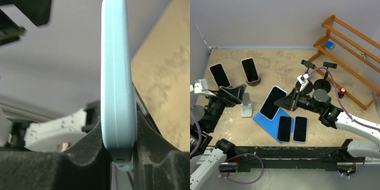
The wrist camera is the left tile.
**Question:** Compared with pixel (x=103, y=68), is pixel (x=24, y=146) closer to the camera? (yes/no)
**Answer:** No

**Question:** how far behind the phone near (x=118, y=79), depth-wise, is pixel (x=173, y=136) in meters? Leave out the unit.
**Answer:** 0.348

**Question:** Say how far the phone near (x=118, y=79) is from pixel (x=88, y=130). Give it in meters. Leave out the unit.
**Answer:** 0.373

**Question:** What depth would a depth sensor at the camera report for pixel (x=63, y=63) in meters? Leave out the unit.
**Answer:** 0.710

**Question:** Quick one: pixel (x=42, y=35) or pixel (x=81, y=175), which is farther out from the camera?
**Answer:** pixel (x=42, y=35)

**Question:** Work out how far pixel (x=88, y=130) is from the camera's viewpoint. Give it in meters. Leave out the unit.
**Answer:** 0.448

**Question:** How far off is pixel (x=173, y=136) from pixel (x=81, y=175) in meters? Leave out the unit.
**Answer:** 0.424

